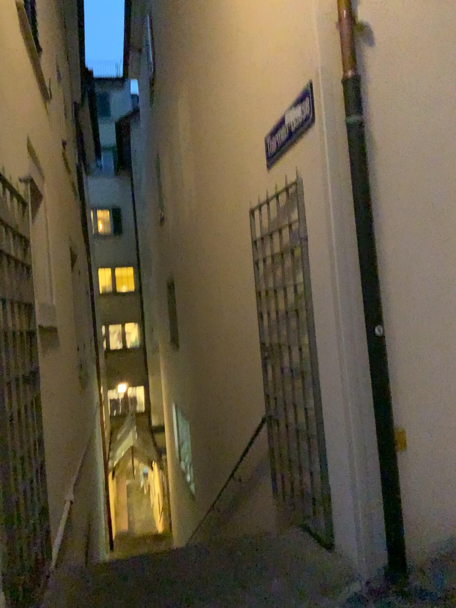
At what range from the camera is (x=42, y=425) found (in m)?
3.54

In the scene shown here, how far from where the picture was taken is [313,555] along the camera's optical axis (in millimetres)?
2812

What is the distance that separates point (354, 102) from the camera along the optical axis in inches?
102

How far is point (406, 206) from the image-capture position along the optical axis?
2.85 m

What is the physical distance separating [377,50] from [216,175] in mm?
2000

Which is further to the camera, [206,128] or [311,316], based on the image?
[206,128]

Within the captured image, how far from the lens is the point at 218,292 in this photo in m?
4.86

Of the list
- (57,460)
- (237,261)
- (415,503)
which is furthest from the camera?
(237,261)

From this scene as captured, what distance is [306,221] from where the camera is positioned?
290cm

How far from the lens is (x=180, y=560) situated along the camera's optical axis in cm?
292

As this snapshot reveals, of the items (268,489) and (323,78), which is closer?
(323,78)

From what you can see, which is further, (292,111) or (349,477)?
(292,111)

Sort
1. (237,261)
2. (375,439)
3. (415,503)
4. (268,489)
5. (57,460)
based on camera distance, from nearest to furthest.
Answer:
(375,439)
(415,503)
(57,460)
(268,489)
(237,261)

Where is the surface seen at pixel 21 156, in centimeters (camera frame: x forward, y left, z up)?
(287, 117, 80)

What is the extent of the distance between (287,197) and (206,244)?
5.90ft

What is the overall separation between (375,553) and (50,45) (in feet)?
14.8

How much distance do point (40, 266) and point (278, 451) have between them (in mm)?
2487

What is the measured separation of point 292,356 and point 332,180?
1.25m

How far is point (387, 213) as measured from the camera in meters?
2.79

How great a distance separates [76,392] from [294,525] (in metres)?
2.18

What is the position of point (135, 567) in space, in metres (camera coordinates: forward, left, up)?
(2.87, 0.52, -1.54)

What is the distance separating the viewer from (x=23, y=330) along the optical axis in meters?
2.58

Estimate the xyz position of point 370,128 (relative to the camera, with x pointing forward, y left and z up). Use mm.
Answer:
(2740, -780, 919)
